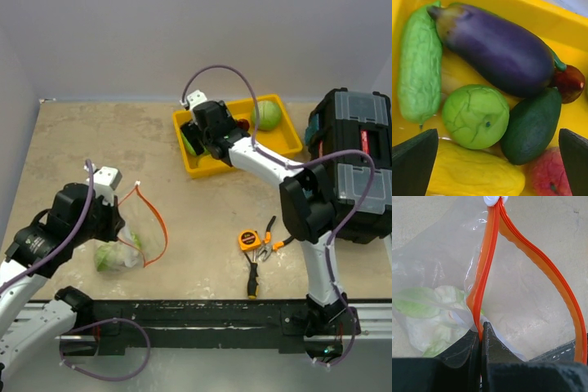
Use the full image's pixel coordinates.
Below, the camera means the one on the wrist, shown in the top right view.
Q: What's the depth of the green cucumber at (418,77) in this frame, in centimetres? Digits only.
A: 20.2
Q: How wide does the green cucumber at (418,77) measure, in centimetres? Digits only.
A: 3.8
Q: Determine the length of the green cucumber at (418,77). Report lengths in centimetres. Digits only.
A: 11.6
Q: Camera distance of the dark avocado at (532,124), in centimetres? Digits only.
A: 22.6
